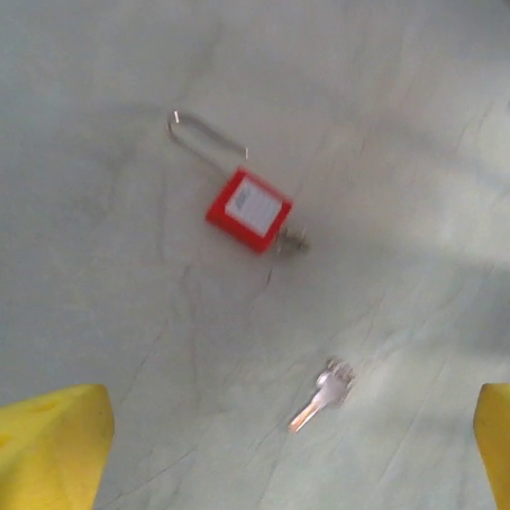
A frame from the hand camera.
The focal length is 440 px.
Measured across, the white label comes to 3.0 centimetres.
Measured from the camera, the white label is 28.7 centimetres away.
